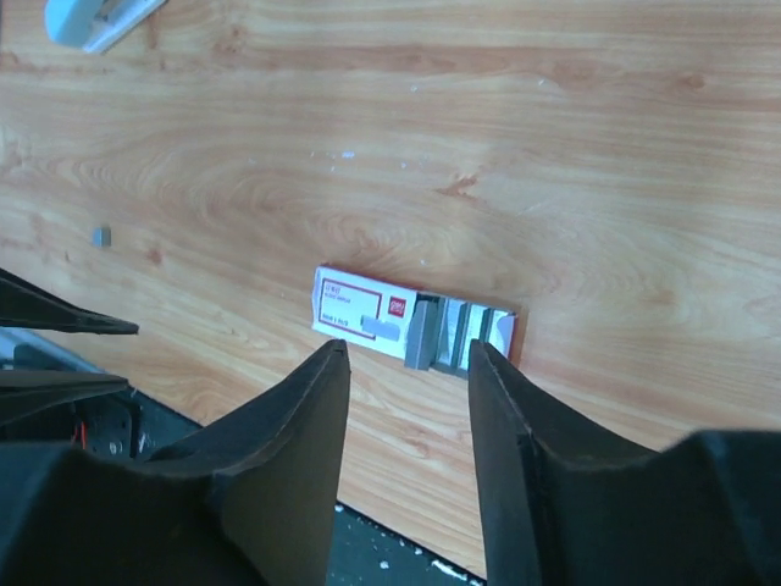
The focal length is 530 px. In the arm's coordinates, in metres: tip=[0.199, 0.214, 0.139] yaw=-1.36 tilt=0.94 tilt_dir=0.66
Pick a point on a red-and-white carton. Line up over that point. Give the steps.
Red-and-white carton: at (365, 305)
Where the gripper would land: (529, 313)
Error right in the image ≈ -0.090 m
Error up in the image ≈ 0.002 m
Image right, in the arm's axes = (cos(yaw), sin(yaw)) = (cos(-1.36), sin(-1.36)) = (0.209, -0.978)
Image up, in the arm's axes = (-sin(yaw), cos(yaw)) = (0.978, 0.209)
Move = error right × image right + error up × image up = -0.090 × (0.209, -0.978) + 0.002 × (0.978, 0.209) = (-0.017, 0.088) m
New position = tip + move = (0.199, 0.214) + (-0.017, 0.088) = (0.182, 0.302) m
Length of the move = √((-0.017)² + 0.088²) = 0.090 m
Already lined up (within 0.02 m)? 0.090 ≥ 0.02, so no
